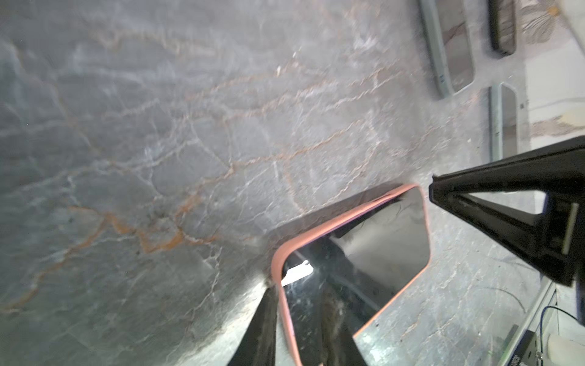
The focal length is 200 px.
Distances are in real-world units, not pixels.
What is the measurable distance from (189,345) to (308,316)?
6.1 centimetres

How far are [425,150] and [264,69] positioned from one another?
0.567ft

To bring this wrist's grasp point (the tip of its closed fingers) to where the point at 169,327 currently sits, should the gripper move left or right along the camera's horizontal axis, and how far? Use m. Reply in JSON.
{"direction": "left", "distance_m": 0.059}

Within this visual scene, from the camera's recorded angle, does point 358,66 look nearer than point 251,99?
No

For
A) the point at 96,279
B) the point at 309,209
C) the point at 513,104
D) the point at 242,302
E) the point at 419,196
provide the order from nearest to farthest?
the point at 96,279
the point at 242,302
the point at 309,209
the point at 419,196
the point at 513,104

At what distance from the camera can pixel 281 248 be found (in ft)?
0.390

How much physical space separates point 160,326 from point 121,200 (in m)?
0.055

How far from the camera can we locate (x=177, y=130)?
0.096 metres

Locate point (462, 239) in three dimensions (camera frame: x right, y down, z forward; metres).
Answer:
(0.195, 0.066, 0.244)

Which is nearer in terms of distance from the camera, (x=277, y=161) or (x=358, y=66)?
(x=277, y=161)

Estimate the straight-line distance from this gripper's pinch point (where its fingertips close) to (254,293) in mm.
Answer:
32

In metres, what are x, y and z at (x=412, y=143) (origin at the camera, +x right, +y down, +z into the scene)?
(0.107, -0.033, 0.194)

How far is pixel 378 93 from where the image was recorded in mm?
170

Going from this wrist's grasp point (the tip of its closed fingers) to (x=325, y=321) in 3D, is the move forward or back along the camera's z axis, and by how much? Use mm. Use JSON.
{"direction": "back", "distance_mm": 21}

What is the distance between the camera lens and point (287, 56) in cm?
12.7

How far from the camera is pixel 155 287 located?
3.58 inches

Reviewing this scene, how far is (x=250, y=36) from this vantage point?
0.115m

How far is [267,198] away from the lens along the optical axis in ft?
0.390

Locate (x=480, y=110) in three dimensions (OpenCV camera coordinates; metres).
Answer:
(0.247, -0.089, 0.279)

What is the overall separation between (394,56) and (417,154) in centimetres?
8.6

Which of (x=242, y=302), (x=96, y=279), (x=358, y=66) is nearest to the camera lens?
(x=96, y=279)

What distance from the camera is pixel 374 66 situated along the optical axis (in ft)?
0.550

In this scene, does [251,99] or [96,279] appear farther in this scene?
[251,99]

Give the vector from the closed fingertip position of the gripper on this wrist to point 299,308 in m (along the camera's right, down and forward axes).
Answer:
(0.001, 0.016, 0.021)

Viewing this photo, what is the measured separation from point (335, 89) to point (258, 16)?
0.063 meters

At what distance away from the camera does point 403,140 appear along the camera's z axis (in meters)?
0.187

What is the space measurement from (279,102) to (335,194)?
0.069 m
